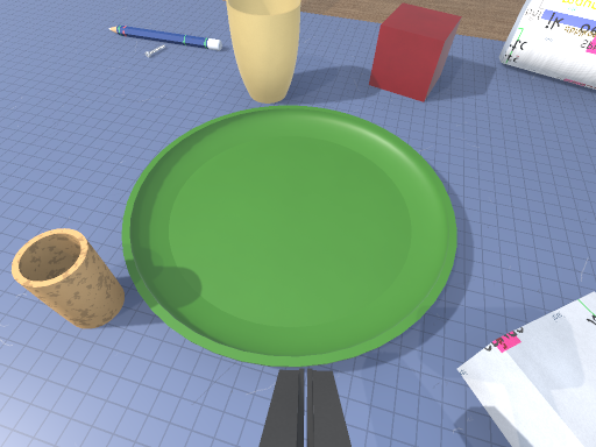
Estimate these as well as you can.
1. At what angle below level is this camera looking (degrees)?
52 degrees
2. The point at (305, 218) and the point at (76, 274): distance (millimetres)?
135 millimeters
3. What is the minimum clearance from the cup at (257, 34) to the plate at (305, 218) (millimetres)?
24 millimeters
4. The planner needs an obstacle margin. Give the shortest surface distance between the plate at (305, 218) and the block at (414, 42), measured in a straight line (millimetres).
79 millimeters
